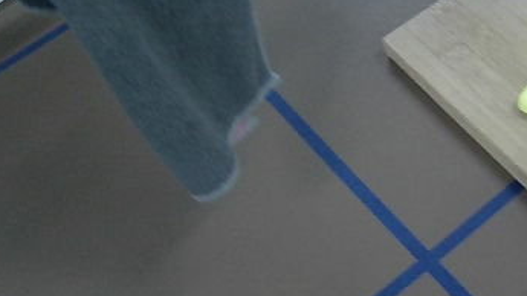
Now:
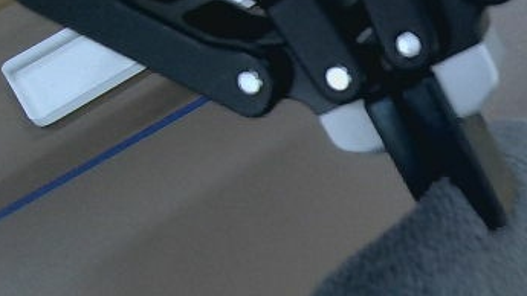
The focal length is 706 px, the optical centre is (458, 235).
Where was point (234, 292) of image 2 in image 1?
[44, 240]
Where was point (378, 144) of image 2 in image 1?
moved
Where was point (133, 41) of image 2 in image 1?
out of view
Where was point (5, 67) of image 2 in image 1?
out of view
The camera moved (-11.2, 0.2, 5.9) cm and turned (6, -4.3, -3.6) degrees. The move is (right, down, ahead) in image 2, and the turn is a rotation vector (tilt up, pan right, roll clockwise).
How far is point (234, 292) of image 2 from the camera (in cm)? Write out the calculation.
Same point in image 1: (44, 240)
Lens distortion: small
Without the rotation = (44, 240) rotated by (-6, 4.3, 3.6) degrees = (109, 289)
Shift in x = 109 - 234 = -125 px
Pixels from centre = 109 - 458 = -349 px
Depth = (focal length * move right - pixels from centre * move ahead) / shift = (706 * (-11.2) - (-349) * 5.9) / (-125) = (-7907.2 - (-2059.1)) / (-125) = -5848.1 / (-125) = 46.8 cm
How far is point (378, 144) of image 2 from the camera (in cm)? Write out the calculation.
Same point in image 1: it moved, so can't triangulate
Depth by eye ≈ 18.7 cm
